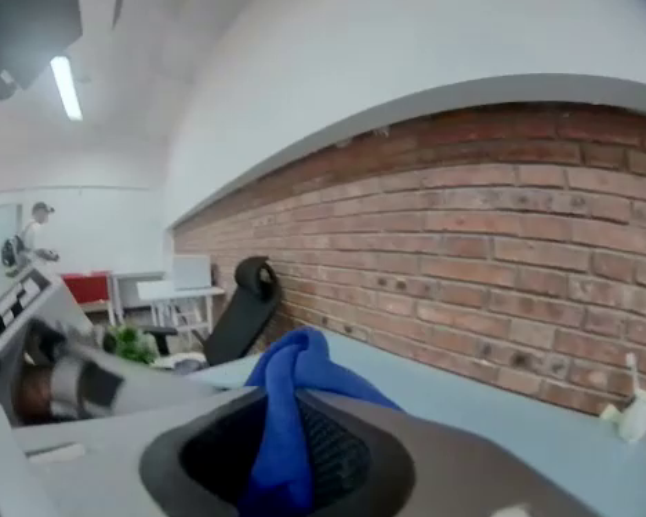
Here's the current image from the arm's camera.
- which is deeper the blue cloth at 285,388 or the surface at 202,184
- The surface at 202,184, I'd say.
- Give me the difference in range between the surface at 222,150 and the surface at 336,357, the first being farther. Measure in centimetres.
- My estimate is 57.2 cm.
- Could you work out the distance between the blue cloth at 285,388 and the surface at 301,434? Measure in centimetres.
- Around 2.5 cm, point to point.
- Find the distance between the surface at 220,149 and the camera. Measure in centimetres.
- 115.9 cm or so.
